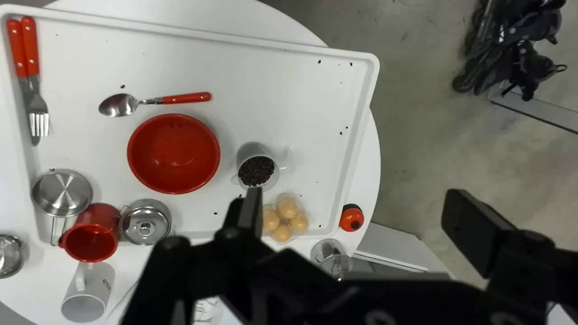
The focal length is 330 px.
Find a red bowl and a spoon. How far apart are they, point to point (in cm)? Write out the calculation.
Red bowl: pixel (173, 154), depth: about 64.8 cm
Spoon: pixel (156, 100), depth: about 60.5 cm
Gap in the image plane: about 9.8 cm
Depth gap = 64.8 - 60.5 = 4.3 cm
Total distance = sqrt(gap in the image plane^2 + depth gap^2) = sqrt(9.8^2 + 4.3^2) = 10.7 cm
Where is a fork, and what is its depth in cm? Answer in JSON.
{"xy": [32, 63], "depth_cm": 53.1}
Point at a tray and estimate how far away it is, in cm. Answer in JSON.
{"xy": [293, 104], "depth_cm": 67.8}
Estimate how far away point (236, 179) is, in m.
0.716
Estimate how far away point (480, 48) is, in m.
1.491
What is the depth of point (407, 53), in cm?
149.9
